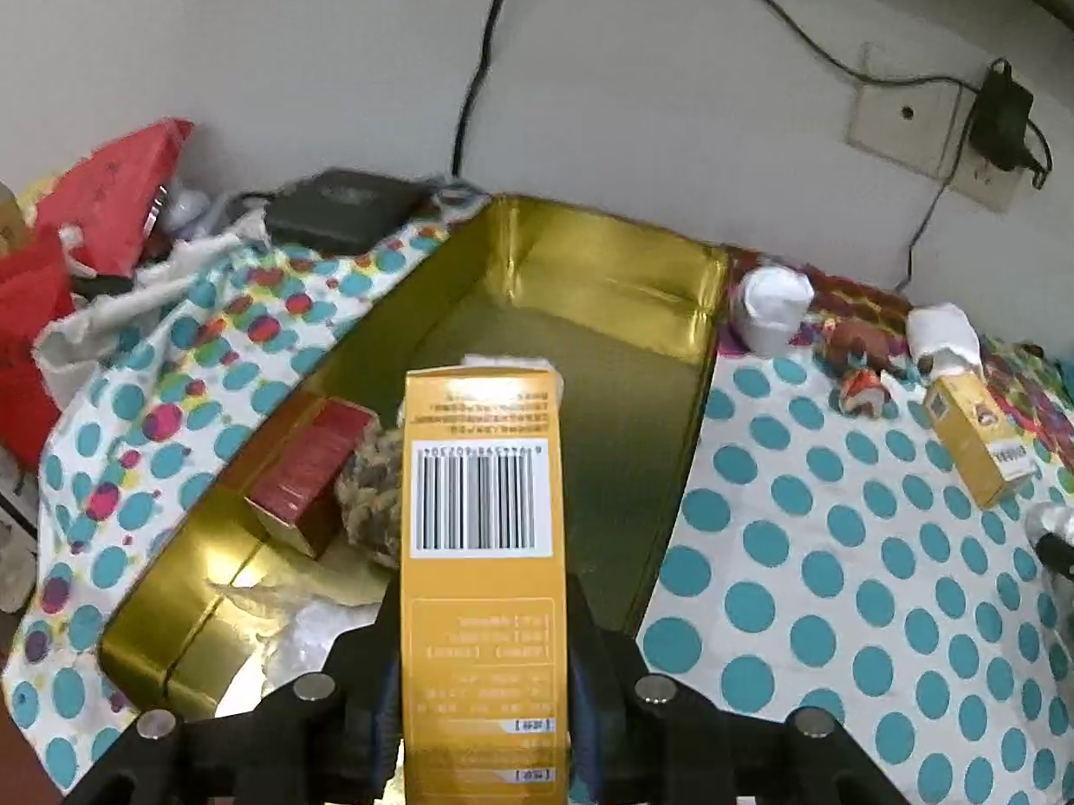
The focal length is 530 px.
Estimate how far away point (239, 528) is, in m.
0.200
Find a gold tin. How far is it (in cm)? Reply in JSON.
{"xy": [615, 300], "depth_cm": 31.8}
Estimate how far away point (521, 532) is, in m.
0.094
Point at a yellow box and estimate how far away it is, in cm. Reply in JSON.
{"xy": [484, 710], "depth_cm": 8.3}
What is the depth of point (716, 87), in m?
0.290
